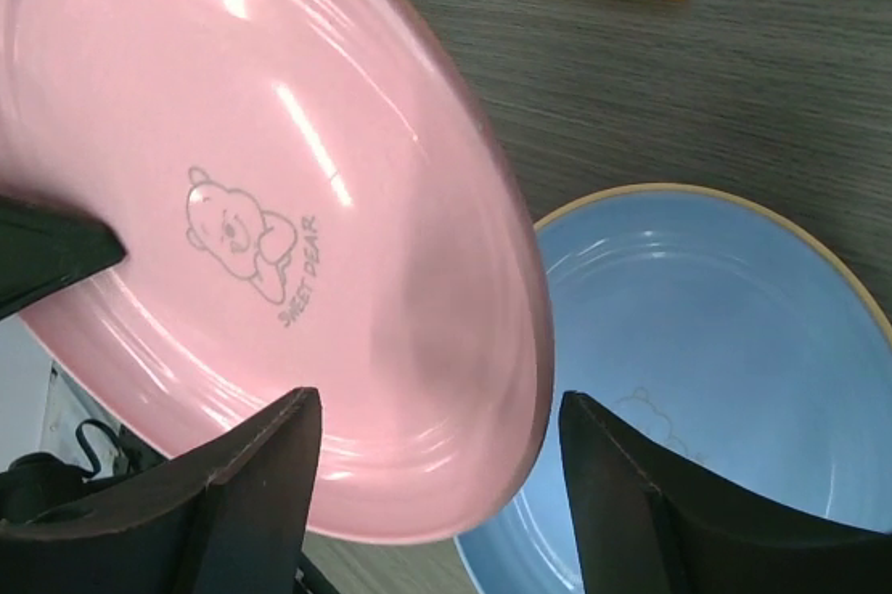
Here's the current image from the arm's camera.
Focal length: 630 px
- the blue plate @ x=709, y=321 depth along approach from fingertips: 7.9 centimeters
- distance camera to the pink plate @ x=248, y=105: 14.7 centimeters
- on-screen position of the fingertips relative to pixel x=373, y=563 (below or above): Above
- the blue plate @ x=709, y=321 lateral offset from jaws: Right 10.6 centimeters
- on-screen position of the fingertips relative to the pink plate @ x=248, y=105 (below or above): Below
